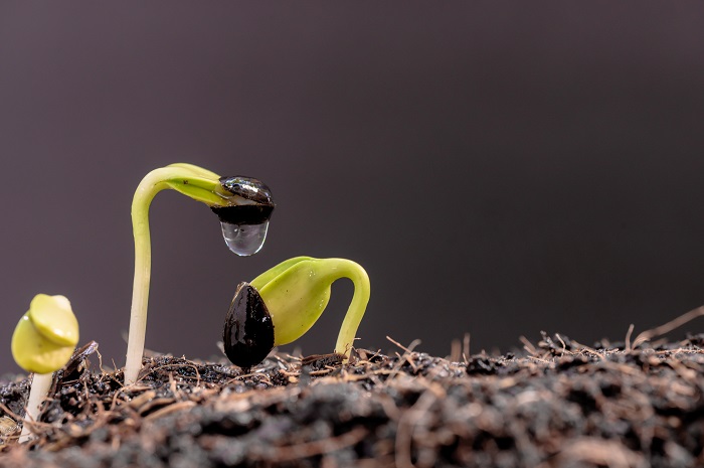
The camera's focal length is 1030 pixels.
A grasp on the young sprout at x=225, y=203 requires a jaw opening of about 1.6 cm.
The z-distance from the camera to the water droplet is 12.7 cm.
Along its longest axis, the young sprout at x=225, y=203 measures 2.8 cm.
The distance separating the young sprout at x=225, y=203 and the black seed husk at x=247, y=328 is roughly 1.5 cm.
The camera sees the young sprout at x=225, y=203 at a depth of 12.4 cm.
